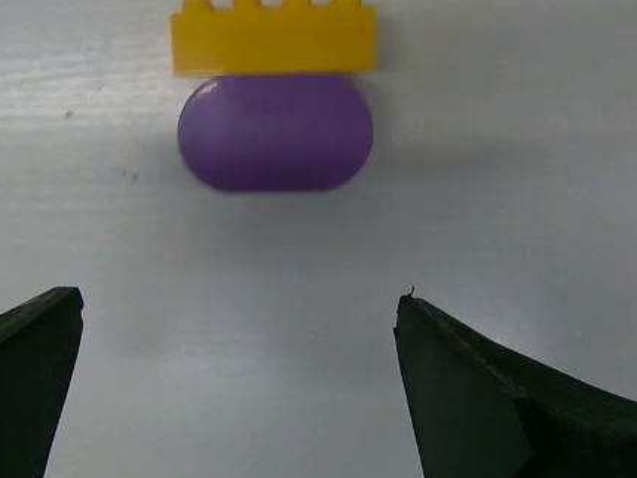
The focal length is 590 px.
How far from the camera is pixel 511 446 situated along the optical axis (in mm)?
84

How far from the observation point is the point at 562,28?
0.218 metres

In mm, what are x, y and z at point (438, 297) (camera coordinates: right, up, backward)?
(48, -24, -239)

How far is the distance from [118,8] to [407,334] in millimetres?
152

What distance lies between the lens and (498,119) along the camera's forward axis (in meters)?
0.224

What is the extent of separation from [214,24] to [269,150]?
0.042m

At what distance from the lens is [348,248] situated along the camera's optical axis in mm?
231

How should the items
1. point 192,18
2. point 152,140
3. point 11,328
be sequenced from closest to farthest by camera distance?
point 11,328, point 192,18, point 152,140

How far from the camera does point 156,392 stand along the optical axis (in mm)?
239

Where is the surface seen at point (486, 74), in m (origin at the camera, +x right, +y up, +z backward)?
(0.061, 0.060, -0.219)

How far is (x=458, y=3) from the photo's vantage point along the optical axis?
21.2 centimetres

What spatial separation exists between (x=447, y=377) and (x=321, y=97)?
0.105 metres

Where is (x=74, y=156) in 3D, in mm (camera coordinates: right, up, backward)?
(-92, 31, -211)

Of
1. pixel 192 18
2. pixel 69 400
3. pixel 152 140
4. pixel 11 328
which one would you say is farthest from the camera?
pixel 69 400

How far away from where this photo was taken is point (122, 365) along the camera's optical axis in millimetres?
234

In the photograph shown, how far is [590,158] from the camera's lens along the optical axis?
231 millimetres

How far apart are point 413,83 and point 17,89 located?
14.5 centimetres

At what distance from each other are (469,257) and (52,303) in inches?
6.38

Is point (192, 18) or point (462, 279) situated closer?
point (192, 18)

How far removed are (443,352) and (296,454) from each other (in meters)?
0.160

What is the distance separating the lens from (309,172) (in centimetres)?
19.0

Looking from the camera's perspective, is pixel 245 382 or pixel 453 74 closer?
pixel 453 74

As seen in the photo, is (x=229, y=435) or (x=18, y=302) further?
(x=229, y=435)
